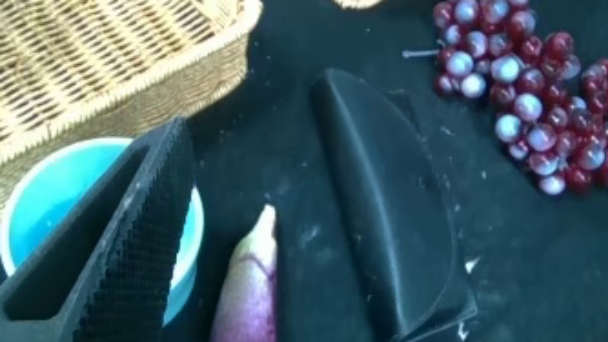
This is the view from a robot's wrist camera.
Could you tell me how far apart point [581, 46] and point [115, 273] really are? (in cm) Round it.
In the real scene, point [581, 46] and point [115, 273] are separated by 49 cm, point to point.
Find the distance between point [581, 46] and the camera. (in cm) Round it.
Measured from the camera, point [581, 46] is 48 cm away.
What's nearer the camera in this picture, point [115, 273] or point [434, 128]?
Of point [115, 273] and point [434, 128], nearest the camera position is point [115, 273].
